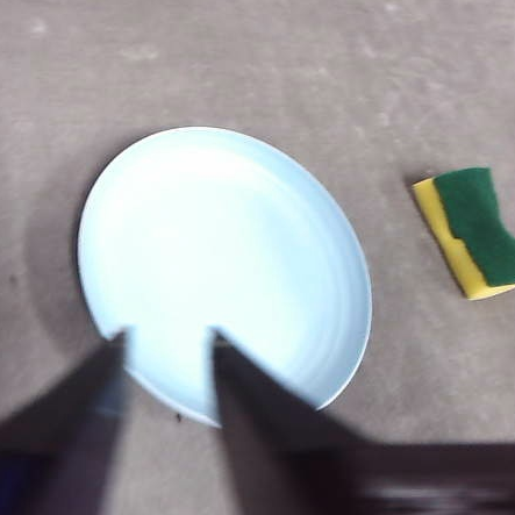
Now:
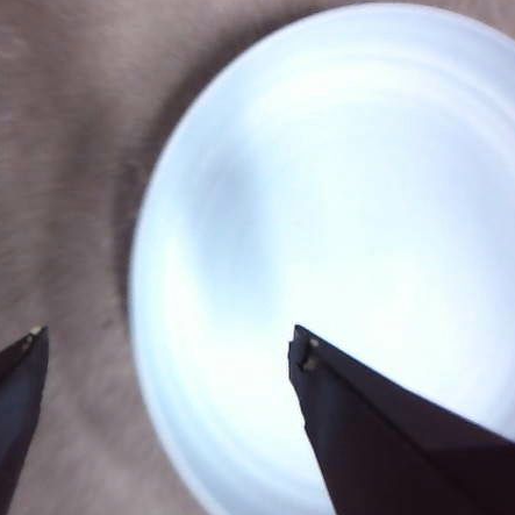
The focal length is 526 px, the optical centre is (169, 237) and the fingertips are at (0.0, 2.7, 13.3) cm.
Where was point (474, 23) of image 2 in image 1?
[265, 145]
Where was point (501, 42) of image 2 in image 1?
[282, 155]
